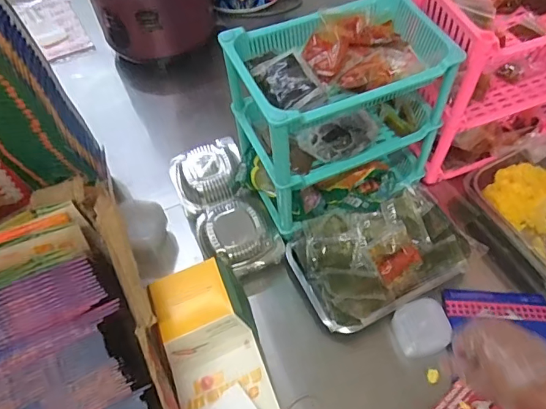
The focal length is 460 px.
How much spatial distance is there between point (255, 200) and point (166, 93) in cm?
51.2

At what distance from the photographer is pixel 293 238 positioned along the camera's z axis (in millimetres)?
795

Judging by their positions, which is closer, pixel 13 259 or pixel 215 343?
pixel 215 343

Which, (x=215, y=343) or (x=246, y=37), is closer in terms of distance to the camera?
(x=215, y=343)

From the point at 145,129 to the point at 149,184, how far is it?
0.458 feet

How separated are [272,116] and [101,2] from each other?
67.7 cm

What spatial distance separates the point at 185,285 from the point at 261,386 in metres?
0.158

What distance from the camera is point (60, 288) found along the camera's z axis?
2.109 ft

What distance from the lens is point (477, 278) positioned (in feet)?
2.831

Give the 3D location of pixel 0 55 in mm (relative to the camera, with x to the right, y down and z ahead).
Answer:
(-342, -190, 634)

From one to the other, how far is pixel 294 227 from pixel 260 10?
720 mm

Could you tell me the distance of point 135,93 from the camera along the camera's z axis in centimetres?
120.1

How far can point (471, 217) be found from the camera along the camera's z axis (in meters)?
0.840

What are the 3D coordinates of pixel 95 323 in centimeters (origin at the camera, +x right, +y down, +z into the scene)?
(-22.0, 15.0, 61.7)

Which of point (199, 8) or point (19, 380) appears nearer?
point (19, 380)

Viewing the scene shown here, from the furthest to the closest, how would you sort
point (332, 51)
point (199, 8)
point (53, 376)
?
point (199, 8)
point (332, 51)
point (53, 376)

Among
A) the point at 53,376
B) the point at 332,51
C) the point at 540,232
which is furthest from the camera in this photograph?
the point at 540,232

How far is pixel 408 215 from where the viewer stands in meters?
0.827

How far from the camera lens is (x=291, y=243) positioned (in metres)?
0.798

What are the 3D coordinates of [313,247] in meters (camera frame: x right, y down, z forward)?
(0.070, 0.074, 0.792)

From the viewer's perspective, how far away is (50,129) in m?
0.729

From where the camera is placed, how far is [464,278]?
88.2 centimetres

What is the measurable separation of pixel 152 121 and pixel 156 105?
41 mm
